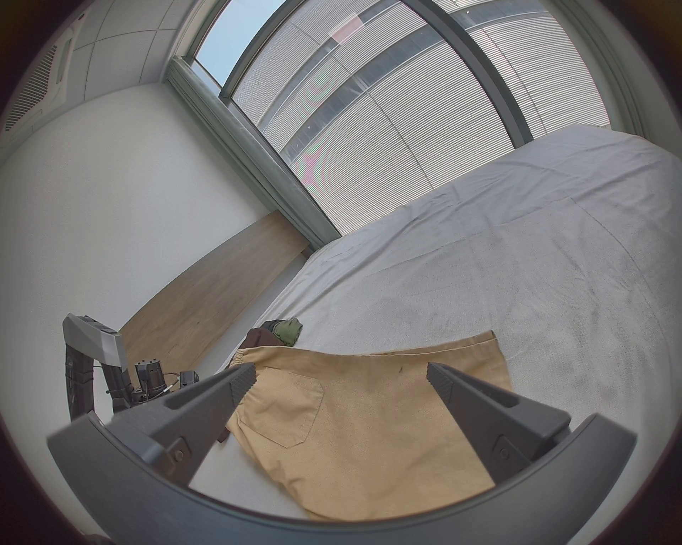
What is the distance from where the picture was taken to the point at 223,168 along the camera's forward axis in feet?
3.993

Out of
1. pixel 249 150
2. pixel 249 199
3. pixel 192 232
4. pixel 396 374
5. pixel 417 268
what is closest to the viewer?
pixel 396 374

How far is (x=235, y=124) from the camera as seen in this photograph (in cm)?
101.8

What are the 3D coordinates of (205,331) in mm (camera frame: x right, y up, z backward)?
(-692, -303, -788)

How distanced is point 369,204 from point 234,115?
4.313 ft

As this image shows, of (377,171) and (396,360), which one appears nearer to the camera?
(396,360)

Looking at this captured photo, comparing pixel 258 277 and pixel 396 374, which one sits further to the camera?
pixel 258 277

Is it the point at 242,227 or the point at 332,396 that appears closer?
the point at 332,396

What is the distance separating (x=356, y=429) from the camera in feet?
0.653

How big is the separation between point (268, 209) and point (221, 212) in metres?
0.387

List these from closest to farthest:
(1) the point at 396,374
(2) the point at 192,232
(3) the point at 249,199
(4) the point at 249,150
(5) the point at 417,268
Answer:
1. (1) the point at 396,374
2. (5) the point at 417,268
3. (2) the point at 192,232
4. (4) the point at 249,150
5. (3) the point at 249,199

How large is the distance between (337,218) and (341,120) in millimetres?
690

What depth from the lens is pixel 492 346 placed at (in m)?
0.172

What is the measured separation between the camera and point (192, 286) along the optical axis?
817 millimetres

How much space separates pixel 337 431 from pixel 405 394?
0.106 metres

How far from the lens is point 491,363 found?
0.162 metres

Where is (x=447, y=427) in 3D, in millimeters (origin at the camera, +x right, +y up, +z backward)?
(118, -171, -148)

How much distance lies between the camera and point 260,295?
3.585 feet

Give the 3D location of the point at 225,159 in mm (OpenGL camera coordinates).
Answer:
(-967, 954, -1236)

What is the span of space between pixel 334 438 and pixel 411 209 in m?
0.889

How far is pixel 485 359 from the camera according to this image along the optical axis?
0.169 m

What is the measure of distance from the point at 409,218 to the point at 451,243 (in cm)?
36.7

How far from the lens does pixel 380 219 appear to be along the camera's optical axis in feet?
3.454
